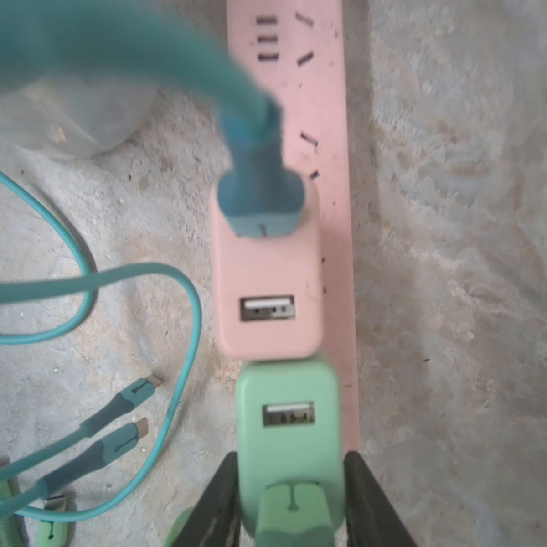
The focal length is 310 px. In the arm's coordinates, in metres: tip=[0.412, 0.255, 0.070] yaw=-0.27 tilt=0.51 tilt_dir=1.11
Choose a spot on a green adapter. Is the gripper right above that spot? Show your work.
Green adapter: at (289, 417)
Spot straight below the gripper: (293, 465)
Offset right in the image: about -0.004 m
Offset up in the image: about 0.021 m
Image right, in the arm's axes = (cos(yaw), sin(yaw)) = (cos(-0.27), sin(-0.27)) = (0.964, -0.267)
Image up, in the arm's axes = (-sin(yaw), cos(yaw)) = (0.267, 0.964)
Move = offset right * image right + offset up * image up = -0.004 * (0.964, -0.267) + 0.021 * (0.267, 0.964) = (0.002, 0.021) m
Target = tip + move = (0.412, 0.255) + (0.002, 0.021) = (0.414, 0.276) m
Distance to move = sqrt(0.002^2 + 0.021^2) = 0.021 m
Lined up (within 0.02 m)? 0.021 >= 0.02, so no
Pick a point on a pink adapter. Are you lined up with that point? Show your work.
Pink adapter: at (267, 284)
Spot straight below the gripper: (293, 465)
Offset right in the image: about -0.009 m
Offset up in the image: about 0.050 m
Image right, in the arm's axes = (cos(yaw), sin(yaw)) = (cos(-0.27), sin(-0.27)) = (0.964, -0.267)
Image up, in the arm's axes = (-sin(yaw), cos(yaw)) = (0.267, 0.964)
Move = offset right * image right + offset up * image up = -0.009 * (0.964, -0.267) + 0.050 * (0.267, 0.964) = (0.005, 0.051) m
Target = tip + move = (0.412, 0.255) + (0.005, 0.051) = (0.417, 0.306) m
Distance to move = sqrt(0.005^2 + 0.051^2) = 0.051 m
Lined up (within 0.02 m)? 0.051 >= 0.02, so no
